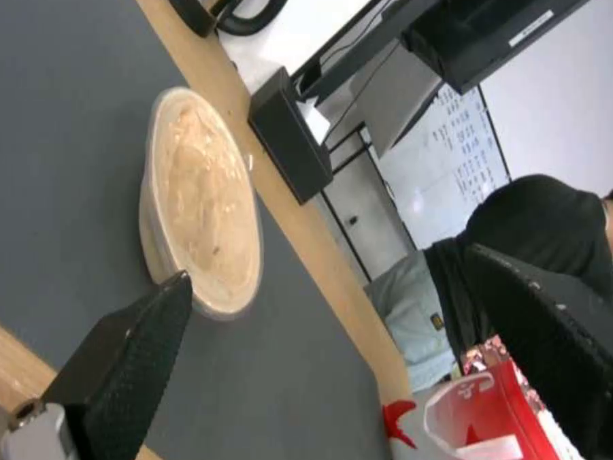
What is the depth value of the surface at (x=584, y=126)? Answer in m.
2.748 m.

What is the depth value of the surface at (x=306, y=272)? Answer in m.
0.648 m.

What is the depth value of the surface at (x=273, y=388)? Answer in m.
0.402 m.

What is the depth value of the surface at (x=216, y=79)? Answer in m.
0.623 m.

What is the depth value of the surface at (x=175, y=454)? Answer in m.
0.244 m.

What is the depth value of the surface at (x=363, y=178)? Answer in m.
3.228 m.

